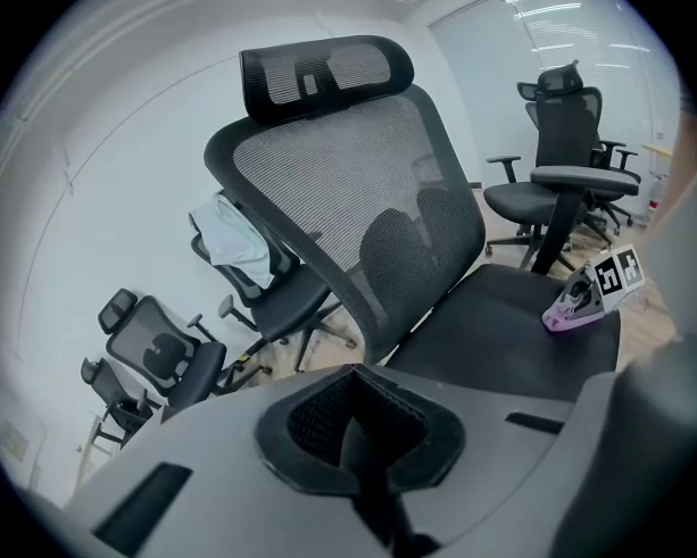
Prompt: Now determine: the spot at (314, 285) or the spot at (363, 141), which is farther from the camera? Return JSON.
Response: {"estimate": "spot at (314, 285)"}

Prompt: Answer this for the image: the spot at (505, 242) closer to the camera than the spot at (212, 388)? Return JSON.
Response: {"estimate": false}

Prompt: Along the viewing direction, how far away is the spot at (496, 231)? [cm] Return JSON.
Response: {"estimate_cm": 112.6}

